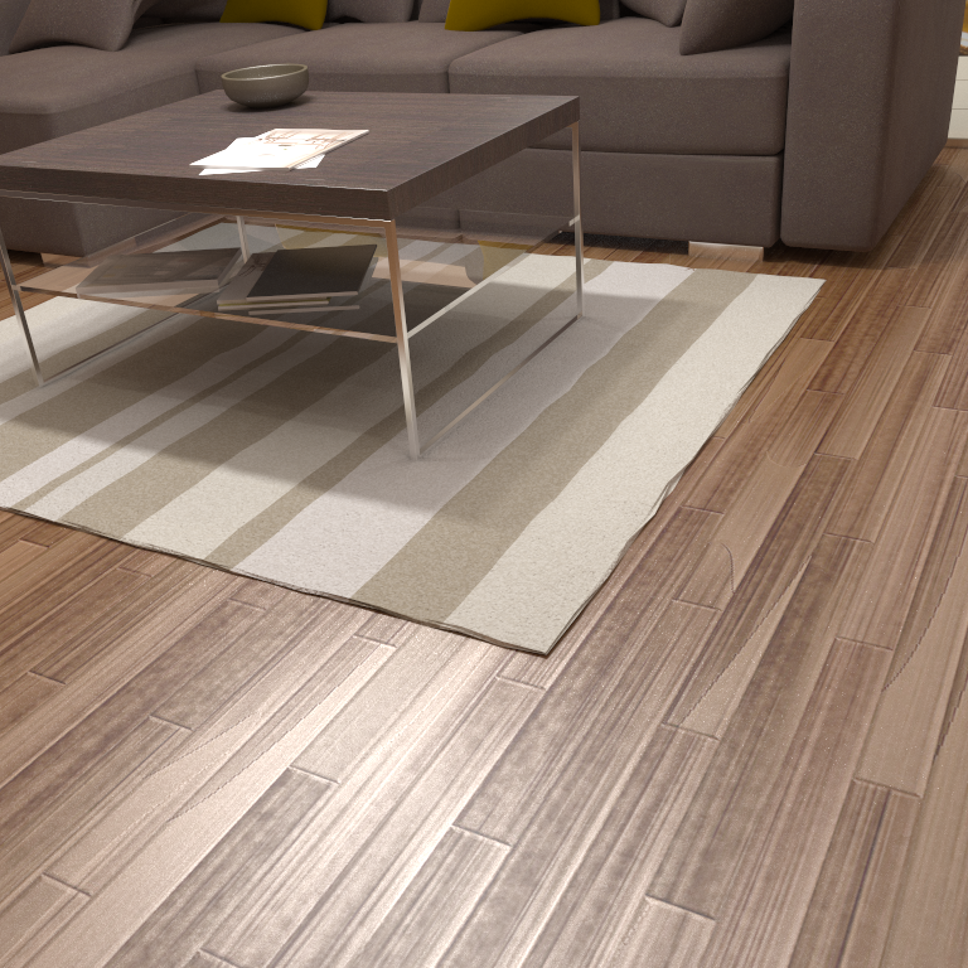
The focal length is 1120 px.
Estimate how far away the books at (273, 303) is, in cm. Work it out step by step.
Endpoints: (217, 304), (329, 303)
Real span ≈ 25.6 cm
Span in pixels = sqrt((329 - 217)^2 + (304 - 303)^2) = 112 px
Distance from the camera = focal length * real span / span in pixels = 1120 * 25.6 / 112 = 256.0 cm
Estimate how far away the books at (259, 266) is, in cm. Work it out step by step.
Endpoints: (217, 305), (332, 296)
Real span ≈ 26.2 cm
Span in pixels = sqrt((332 - 217)^2 + (305 - 296)^2) = 115 px
Distance from the camera = focal length * real span / span in pixels = 1120 * 26.2 / 115 = 255.2 cm
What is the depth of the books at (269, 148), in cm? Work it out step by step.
Endpoints: (191, 164), (367, 131)
Real span ≈ 38.0 cm
Span in pixels = sqrt((367 - 191)^2 + (164 - 131)^2) = 179 px
Distance from the camera = focal length * real span / span in pixels = 1120 * 38.0 / 179 = 237.8 cm
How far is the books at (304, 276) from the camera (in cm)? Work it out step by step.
Endpoints: (247, 297), (377, 247)
Real span ≈ 31.4 cm
Span in pixels = sqrt((377 - 247)^2 + (297 - 247)^2) = 139 px
Distance from the camera = focal length * real span / span in pixels = 1120 * 31.4 / 139 = 253.0 cm
